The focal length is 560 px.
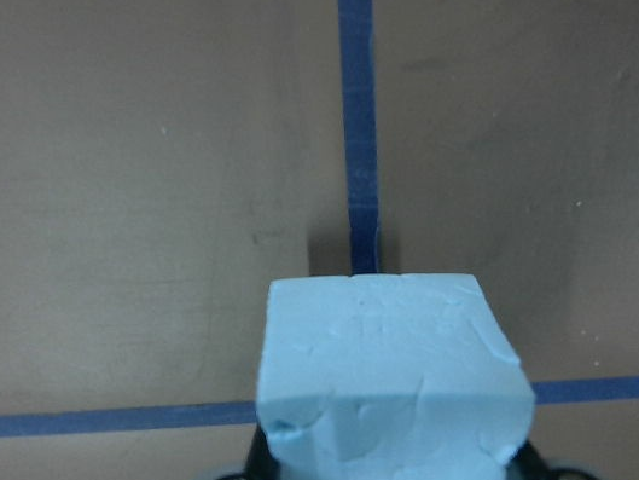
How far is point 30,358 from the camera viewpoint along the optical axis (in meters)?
0.201

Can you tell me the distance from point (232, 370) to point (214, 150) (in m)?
0.079

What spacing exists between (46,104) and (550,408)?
0.658ft

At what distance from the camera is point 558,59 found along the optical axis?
16.4cm

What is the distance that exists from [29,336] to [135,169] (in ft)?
0.239

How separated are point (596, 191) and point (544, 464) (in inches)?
3.86

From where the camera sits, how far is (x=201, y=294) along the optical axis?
0.192 metres

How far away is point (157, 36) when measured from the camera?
0.534 ft

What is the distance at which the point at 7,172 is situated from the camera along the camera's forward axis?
177 millimetres

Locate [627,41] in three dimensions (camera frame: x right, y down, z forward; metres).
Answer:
(0.091, -0.059, 0.162)

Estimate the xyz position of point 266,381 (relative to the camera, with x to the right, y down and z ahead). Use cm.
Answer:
(-1.1, 3.0, 11.9)

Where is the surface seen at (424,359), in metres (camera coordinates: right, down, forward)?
(0.023, 0.026, 0.124)

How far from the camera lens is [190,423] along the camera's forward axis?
0.688ft

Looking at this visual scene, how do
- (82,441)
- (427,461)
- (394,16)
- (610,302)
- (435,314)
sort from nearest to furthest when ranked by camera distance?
(427,461)
(435,314)
(394,16)
(610,302)
(82,441)

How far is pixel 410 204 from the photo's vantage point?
0.180 m

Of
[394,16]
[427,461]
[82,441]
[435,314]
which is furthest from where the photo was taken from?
[82,441]

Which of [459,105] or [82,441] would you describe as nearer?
[459,105]

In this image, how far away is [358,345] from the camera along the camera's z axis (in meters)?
0.129

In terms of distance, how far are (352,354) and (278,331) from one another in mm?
20

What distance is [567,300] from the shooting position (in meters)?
0.192

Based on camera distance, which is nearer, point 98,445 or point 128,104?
point 128,104

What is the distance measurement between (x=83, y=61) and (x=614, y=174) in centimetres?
16.7

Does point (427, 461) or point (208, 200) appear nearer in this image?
point (427, 461)
